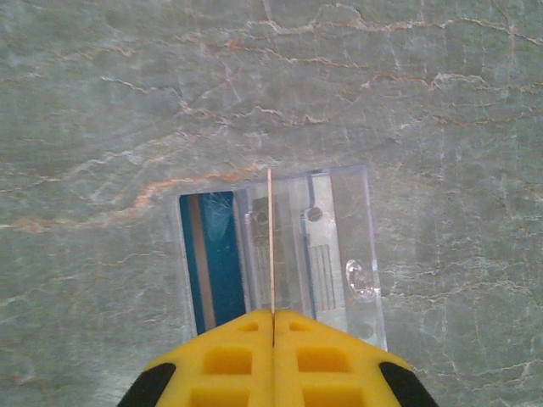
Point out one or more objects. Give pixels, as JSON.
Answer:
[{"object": "thin card", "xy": [271, 237]}, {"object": "dark card", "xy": [211, 254]}]

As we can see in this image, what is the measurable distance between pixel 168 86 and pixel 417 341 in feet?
0.808

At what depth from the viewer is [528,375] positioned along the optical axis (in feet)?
0.782

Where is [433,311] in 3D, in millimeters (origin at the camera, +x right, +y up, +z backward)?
(113, -79, -233)

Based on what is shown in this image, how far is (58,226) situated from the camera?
217 mm

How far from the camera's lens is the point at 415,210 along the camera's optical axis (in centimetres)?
23.1

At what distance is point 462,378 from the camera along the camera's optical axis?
0.235 metres

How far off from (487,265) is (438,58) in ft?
0.495

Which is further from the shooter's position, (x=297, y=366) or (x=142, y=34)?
(x=142, y=34)

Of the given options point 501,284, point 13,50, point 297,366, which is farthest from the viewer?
point 501,284

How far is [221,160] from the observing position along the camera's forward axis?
0.223 metres

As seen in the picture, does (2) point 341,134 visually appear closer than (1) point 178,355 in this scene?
No

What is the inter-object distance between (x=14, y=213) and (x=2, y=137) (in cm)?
5.0

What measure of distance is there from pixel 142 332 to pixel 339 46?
0.776ft

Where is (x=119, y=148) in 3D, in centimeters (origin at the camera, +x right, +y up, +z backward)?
(-10.3, 3.4, -21.9)

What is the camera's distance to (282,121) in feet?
0.737

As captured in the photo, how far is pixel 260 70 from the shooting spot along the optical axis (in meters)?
0.223

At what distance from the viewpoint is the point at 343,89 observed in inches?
8.92
